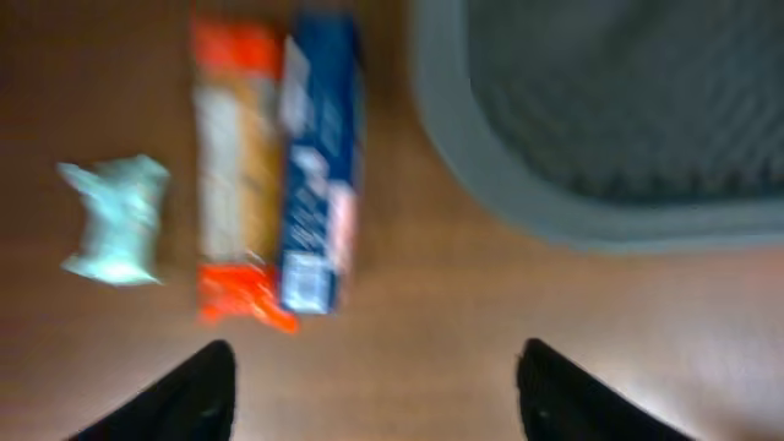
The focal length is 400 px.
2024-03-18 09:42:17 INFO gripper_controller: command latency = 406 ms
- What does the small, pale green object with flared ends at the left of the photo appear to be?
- A small wrapped sweet
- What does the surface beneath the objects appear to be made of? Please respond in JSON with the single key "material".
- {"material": "wood"}
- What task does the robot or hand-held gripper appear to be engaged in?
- Picking up tabletop items, possibly for the bin
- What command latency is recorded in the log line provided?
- The recorded command latency is 406 ms.
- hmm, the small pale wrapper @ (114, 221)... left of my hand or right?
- Left for the small pale wrapper @ (114, 221).
